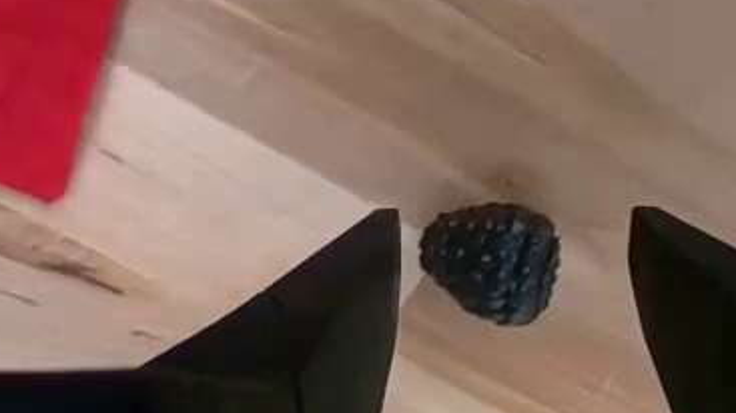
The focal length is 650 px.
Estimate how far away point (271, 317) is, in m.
0.07
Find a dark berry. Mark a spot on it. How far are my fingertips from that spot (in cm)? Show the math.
Where the fingertips would meet: pixel (525, 235), depth ≈ 10.9 cm
Dark berry: pixel (490, 259), depth ≈ 12.2 cm
Forward = object depth - fingertip depth = 12.2 - 10.9 = 1.3 cm
Right of the fingertips ≈ -0.5 cm
Down from the fingertips ≈ 0.7 cm
Distance = √(forward² + right² + down²) = √(1.3² + (-0.5)² + 0.7²) = 1.6 cm
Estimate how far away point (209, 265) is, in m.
0.14
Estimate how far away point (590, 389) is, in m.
0.15
